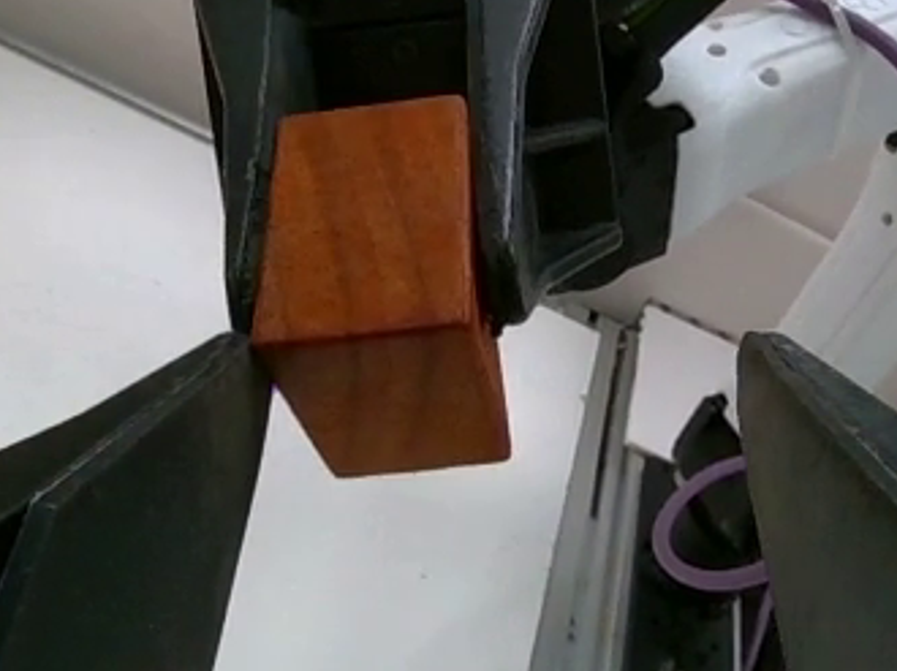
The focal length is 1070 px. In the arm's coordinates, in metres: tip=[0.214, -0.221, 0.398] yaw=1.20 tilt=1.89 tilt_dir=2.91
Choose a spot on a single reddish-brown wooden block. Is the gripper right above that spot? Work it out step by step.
Single reddish-brown wooden block: at (373, 281)
Spot straight below the gripper: (481, 380)
Offset right in the picture ≈ -0.019 m
Offset up in the picture ≈ -0.001 m
Picture right, in the arm's axes = (cos(yaw), sin(yaw)) = (cos(1.20), sin(1.20)) = (0.362, 0.932)
Picture up, in the arm's axes = (-sin(yaw), cos(yaw)) = (-0.932, 0.362)
Move = offset right · picture right + offset up · picture up = -0.019 · (0.362, 0.932) + (-0.001) · (-0.932, 0.362) = (-0.006, -0.018) m
Target = tip + move = (0.214, -0.221) + (-0.006, -0.018) = (0.208, -0.239) m
Length of the move = √((-0.006)² + (-0.018)²) = 0.019 m
Lined up (within 0.02 m)? 0.019 < 0.02, so yes
